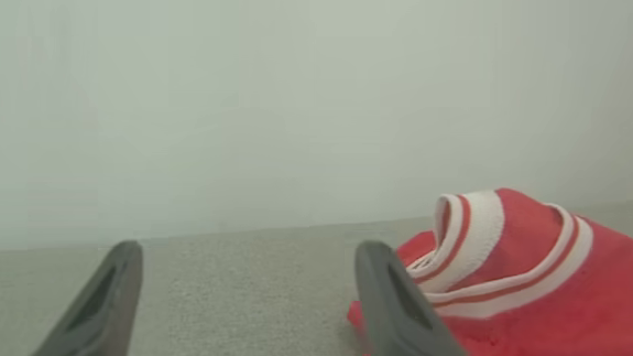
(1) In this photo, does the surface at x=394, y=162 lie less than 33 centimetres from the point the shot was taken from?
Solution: nope
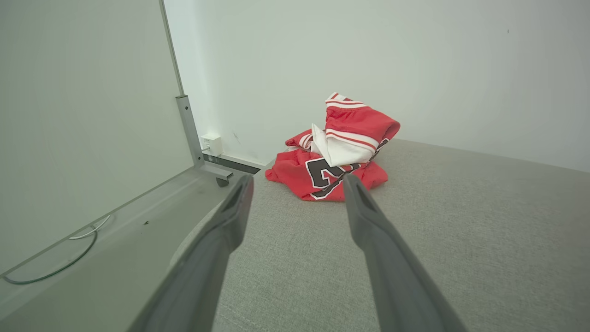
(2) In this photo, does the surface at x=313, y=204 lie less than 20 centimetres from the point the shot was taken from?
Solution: nope
